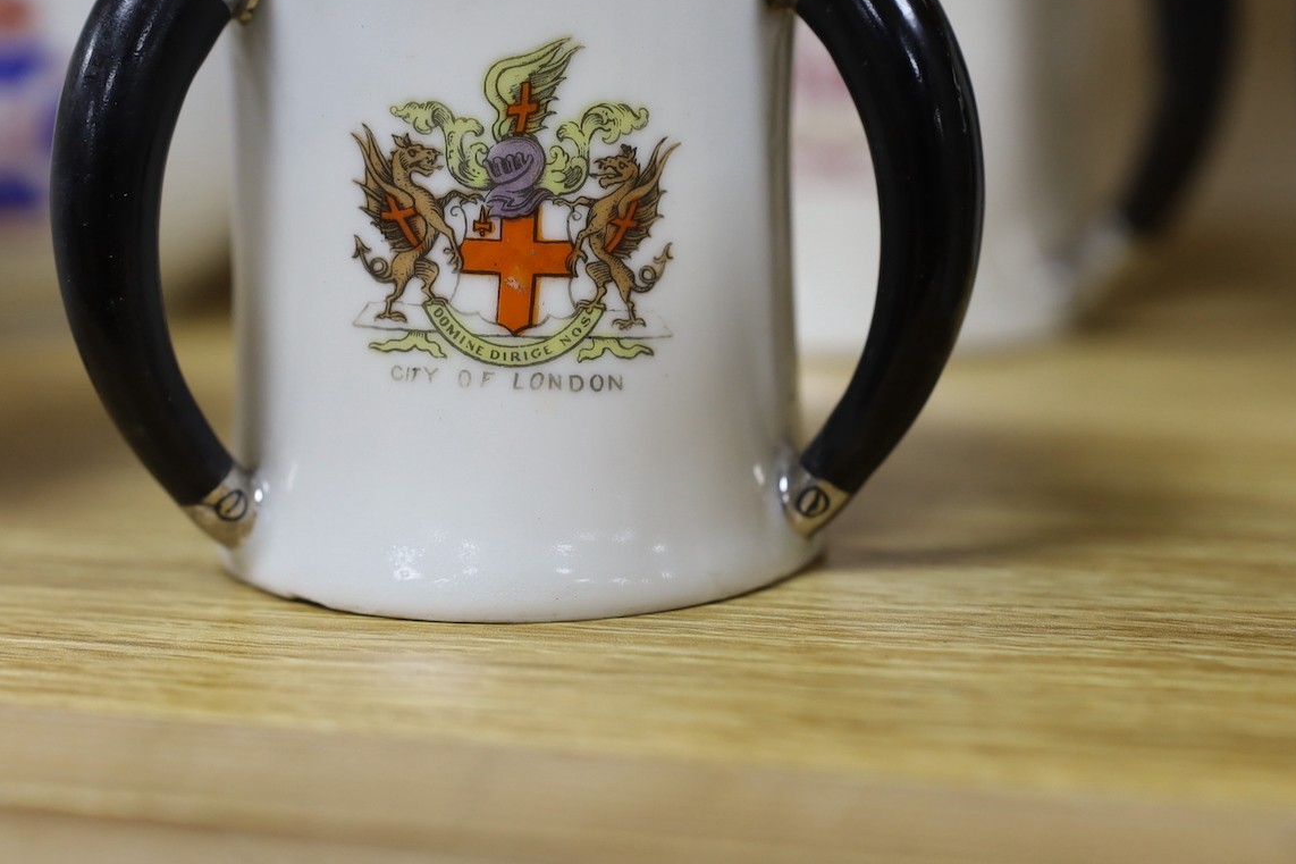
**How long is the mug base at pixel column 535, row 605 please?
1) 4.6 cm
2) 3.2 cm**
1

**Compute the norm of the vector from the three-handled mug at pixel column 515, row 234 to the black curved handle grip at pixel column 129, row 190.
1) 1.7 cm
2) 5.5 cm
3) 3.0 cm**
3

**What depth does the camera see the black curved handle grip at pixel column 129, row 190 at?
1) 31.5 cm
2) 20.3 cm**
2

